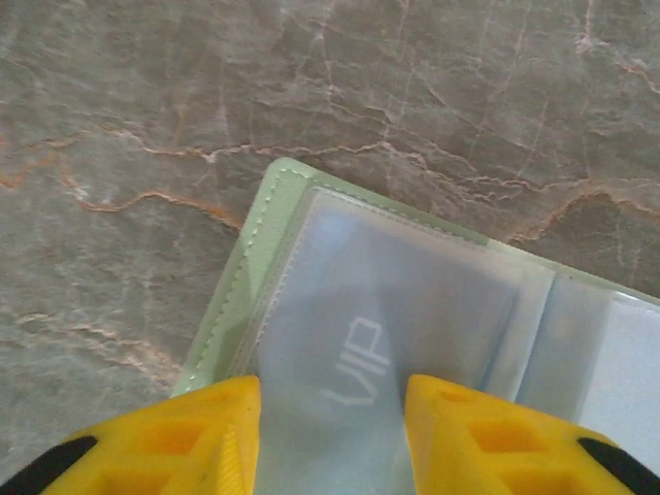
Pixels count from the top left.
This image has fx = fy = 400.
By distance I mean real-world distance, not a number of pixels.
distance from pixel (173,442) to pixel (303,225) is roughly 58 millimetres
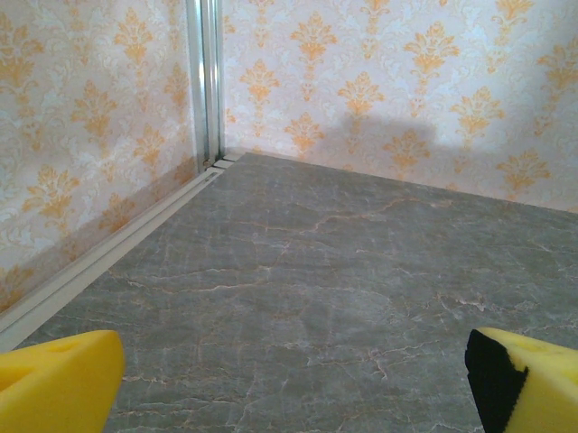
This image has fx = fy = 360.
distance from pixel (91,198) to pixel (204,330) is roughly 224 millimetres
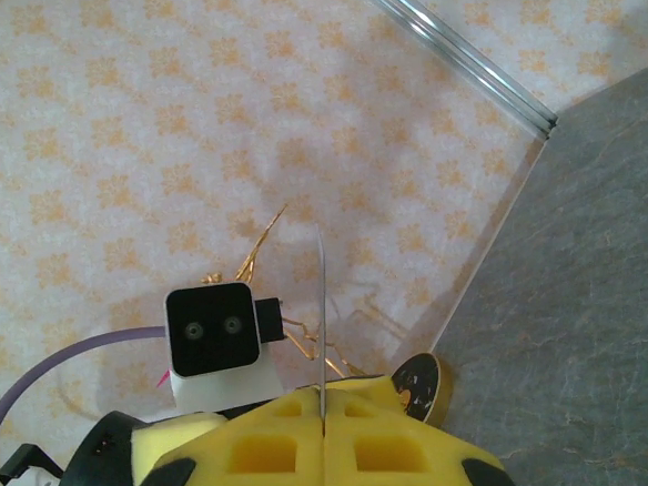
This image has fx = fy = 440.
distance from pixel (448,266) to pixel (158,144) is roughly 523 millimetres
